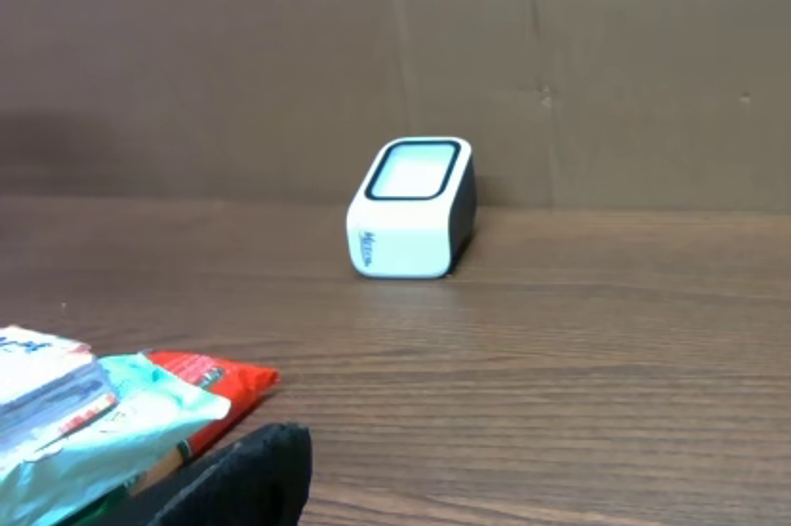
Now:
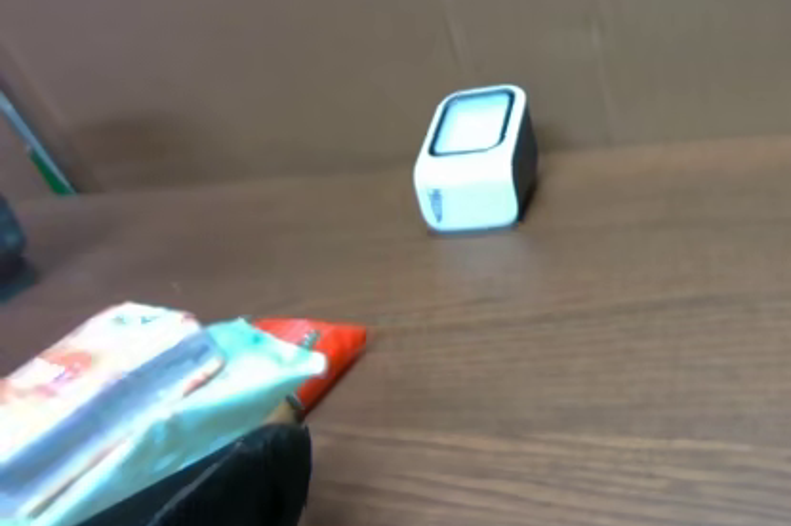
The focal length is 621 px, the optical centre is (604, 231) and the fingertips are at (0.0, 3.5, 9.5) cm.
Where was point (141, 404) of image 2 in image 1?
[11, 442]
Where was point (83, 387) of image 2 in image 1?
out of view
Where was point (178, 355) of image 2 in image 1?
[63, 389]
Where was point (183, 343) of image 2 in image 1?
[72, 377]
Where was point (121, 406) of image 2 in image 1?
out of view
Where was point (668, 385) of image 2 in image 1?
[585, 455]
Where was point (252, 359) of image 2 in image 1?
[149, 399]
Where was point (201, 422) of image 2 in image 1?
[77, 465]
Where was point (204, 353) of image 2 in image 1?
[95, 389]
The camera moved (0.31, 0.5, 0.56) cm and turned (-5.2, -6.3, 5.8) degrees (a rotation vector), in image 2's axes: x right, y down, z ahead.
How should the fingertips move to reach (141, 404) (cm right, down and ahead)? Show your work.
Same point in image 1: (11, 442)
Lens distortion: small, but the parallax is too slight for a reliable depth
Estimated depth: about 21.9 cm
Right of the camera: about -16.5 cm
Down from the camera: about 6.2 cm
Offset = (right, down, depth) - fingertips = (-16.5, 6.2, 21.9) - (0.0, 3.5, 9.5) = (-16.5, 2.7, 12.4) cm
If I closed now, would that point be between the fingertips? no
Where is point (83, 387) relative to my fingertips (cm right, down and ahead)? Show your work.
Same point in image 1: out of view, so can't triangulate
Estimated depth: about 21.1 cm
Right of the camera: about -18.0 cm
Down from the camera: about 5.4 cm
Offset = (right, down, depth) - fingertips = (-18.0, 5.4, 21.1) - (0.0, 3.5, 9.5) = (-18.0, 1.9, 11.6) cm
If I closed now, would that point be between the fingertips? no
